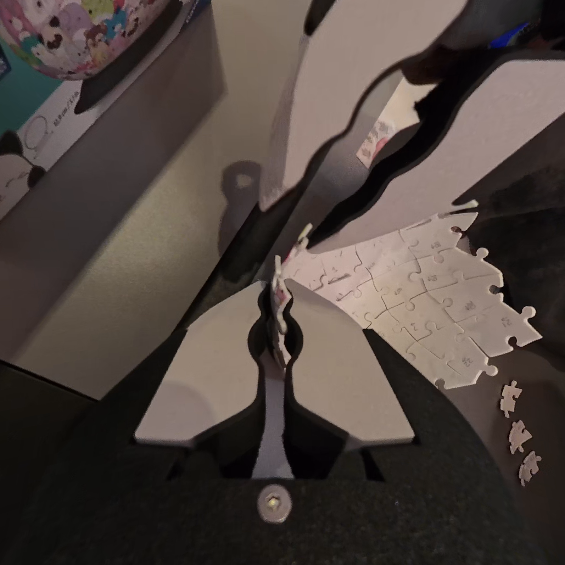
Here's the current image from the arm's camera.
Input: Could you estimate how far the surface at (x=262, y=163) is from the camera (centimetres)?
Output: 19.1 centimetres
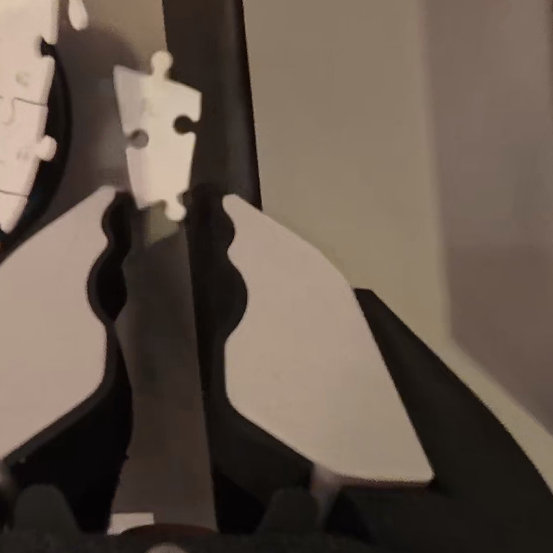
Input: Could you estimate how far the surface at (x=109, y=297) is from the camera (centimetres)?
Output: 9.5 centimetres
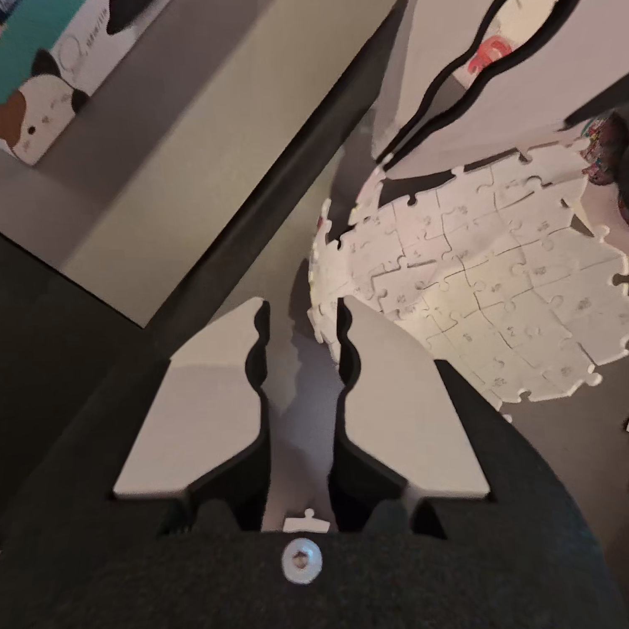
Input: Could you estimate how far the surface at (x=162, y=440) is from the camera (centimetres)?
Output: 6.9 centimetres
